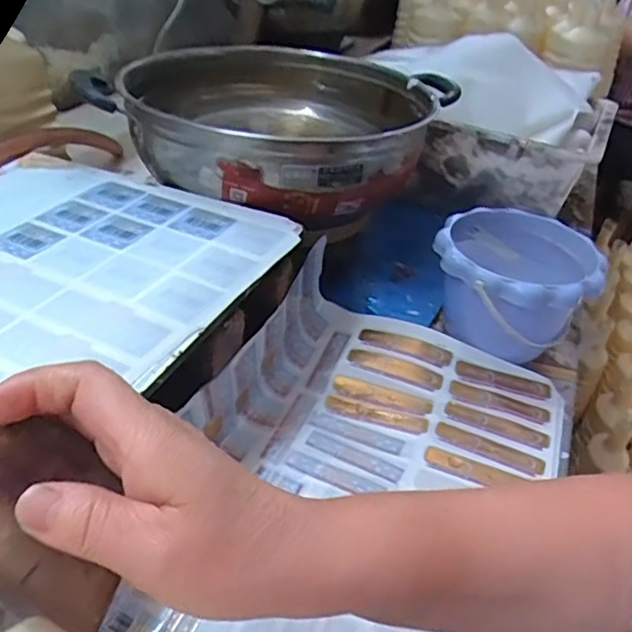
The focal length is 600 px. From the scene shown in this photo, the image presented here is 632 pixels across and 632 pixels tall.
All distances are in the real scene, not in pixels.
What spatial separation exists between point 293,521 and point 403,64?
42.46 inches

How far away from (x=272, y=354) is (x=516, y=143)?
43.4 cm

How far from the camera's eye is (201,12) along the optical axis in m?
1.297

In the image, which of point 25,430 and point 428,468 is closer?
point 25,430

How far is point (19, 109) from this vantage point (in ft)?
2.129

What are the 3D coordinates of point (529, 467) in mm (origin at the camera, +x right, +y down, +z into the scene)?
(180, 128, 508)

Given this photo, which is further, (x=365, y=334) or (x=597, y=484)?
(x=365, y=334)

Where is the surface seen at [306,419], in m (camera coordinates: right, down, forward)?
(-0.009, 0.091, 0.529)

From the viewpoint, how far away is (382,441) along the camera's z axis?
0.517m

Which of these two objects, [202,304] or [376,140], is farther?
[376,140]

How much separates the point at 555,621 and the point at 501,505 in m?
0.056

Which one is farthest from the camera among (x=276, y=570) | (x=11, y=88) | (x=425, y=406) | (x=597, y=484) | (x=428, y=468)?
(x=11, y=88)

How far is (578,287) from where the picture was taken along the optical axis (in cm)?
53.7

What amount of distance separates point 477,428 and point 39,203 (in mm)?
441

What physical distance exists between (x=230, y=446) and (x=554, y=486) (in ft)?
0.872

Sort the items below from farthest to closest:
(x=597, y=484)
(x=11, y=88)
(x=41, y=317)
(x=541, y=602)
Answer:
(x=11, y=88) > (x=41, y=317) > (x=597, y=484) > (x=541, y=602)

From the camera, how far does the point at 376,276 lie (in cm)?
72.3

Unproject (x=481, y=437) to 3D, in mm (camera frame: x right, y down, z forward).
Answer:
(146, 107, 529)

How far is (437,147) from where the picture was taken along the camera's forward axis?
0.817m

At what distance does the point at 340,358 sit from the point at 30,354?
29.1 centimetres

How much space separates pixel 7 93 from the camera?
0.636m

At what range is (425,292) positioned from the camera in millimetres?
693

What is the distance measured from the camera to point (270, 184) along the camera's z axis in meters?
0.536
